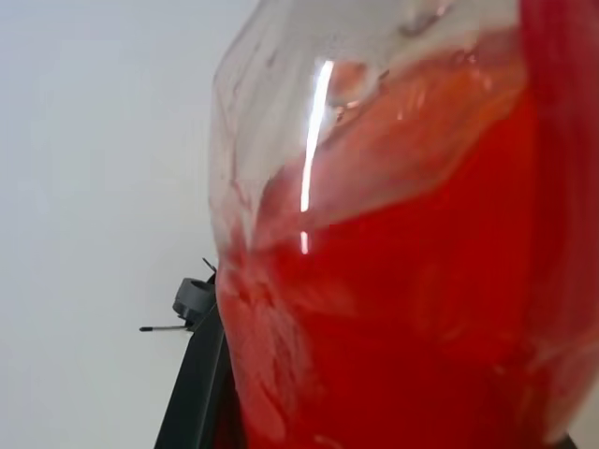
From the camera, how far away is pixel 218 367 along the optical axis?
0.066 m

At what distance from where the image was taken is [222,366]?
6.5 cm

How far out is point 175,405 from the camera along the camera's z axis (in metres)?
0.065

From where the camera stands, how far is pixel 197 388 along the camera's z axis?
2.61 inches

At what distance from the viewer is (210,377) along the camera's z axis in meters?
0.067

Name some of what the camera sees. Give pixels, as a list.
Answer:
- red drink [403,310]

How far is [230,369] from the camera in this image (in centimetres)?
6.7

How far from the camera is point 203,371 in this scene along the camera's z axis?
6.8 cm
